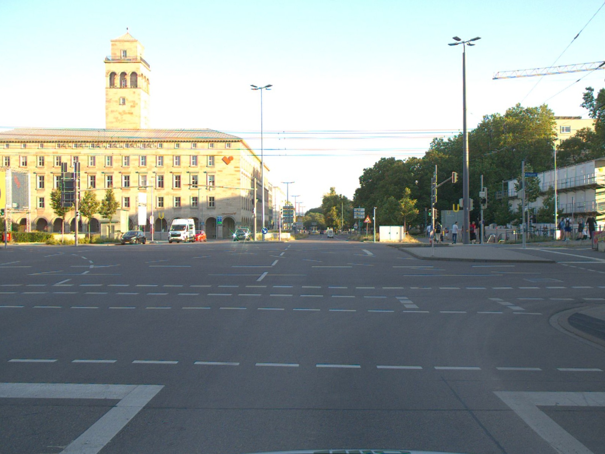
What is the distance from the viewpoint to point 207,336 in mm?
8998

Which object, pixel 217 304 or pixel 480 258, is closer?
pixel 217 304

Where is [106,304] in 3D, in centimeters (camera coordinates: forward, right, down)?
(1256, -396, 150)

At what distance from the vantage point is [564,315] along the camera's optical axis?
37.2ft

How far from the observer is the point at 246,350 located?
314 inches

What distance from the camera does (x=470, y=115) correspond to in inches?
1706

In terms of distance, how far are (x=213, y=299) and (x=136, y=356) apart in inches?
228

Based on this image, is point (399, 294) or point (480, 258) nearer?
point (399, 294)

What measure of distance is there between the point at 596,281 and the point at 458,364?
37.3 feet

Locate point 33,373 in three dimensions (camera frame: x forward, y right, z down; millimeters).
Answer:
(6674, -2872, 1491)

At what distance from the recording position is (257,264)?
24568 mm

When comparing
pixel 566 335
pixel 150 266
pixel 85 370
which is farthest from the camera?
pixel 150 266

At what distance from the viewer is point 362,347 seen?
824 centimetres

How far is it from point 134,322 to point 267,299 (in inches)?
144

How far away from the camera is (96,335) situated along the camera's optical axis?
9.14 metres

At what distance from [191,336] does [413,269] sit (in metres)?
13.5

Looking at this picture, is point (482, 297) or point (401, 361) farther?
point (482, 297)

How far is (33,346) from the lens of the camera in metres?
8.20

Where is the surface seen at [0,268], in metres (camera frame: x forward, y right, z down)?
(24.69, -11.90, 1.54)

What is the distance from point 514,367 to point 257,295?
783 centimetres

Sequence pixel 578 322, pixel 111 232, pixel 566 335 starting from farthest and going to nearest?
1. pixel 111 232
2. pixel 578 322
3. pixel 566 335

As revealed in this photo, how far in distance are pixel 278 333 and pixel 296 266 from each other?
555 inches

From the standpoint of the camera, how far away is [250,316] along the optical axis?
10837 millimetres
